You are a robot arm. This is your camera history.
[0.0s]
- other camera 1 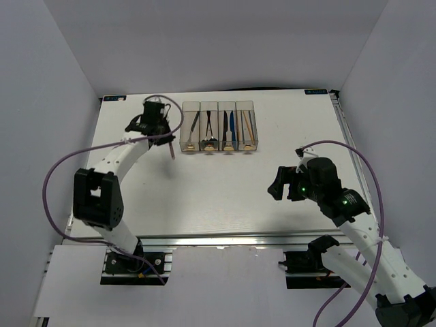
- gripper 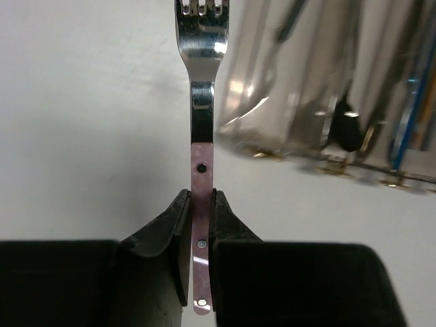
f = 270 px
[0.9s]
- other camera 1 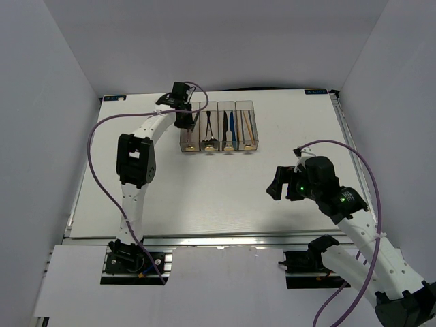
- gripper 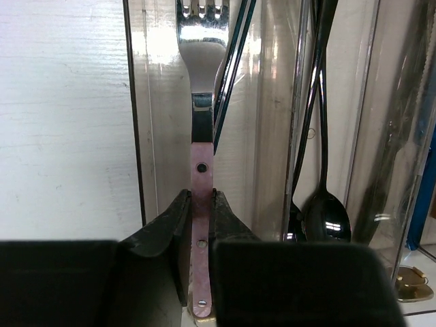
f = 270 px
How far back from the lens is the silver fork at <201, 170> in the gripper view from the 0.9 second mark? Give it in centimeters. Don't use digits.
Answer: thirteen centimetres
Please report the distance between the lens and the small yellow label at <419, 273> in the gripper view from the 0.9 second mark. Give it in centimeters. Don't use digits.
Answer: twenty-one centimetres
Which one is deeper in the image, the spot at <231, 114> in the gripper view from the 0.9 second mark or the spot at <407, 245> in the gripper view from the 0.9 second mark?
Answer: the spot at <407, 245> in the gripper view from the 0.9 second mark
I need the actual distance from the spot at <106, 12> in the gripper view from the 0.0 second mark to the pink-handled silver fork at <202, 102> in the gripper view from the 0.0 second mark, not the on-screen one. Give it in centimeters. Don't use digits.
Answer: seventeen centimetres
